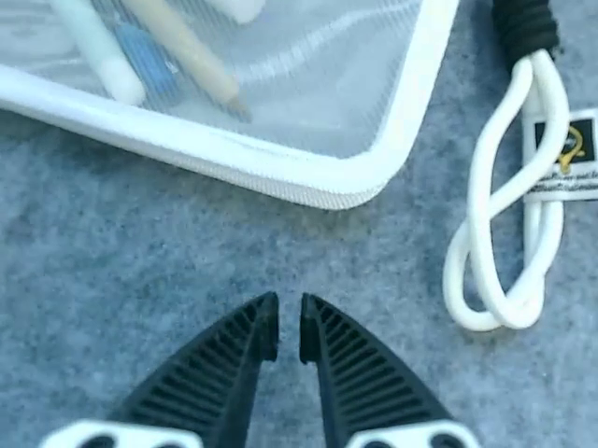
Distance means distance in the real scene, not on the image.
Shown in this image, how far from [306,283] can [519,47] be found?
0.406ft

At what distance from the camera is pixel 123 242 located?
0.177 meters

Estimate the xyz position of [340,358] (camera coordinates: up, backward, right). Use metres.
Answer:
(-0.032, -0.100, 0.007)

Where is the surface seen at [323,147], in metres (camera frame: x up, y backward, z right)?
(0.032, -0.173, 0.005)

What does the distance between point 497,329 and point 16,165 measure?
213mm

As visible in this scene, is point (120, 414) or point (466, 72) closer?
point (120, 414)

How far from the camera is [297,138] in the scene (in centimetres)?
17.5

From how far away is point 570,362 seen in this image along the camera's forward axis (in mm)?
158

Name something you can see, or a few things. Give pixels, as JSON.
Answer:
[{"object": "small printed tag", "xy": [564, 149]}]

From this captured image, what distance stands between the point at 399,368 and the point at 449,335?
0.075 m

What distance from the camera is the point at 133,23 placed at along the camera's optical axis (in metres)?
0.186

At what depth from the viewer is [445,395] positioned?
158mm

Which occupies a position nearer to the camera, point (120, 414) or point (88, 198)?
point (120, 414)

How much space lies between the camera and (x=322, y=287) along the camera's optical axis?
0.169 m

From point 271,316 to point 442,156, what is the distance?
103 millimetres

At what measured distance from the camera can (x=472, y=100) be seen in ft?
0.594

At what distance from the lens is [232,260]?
0.568 feet
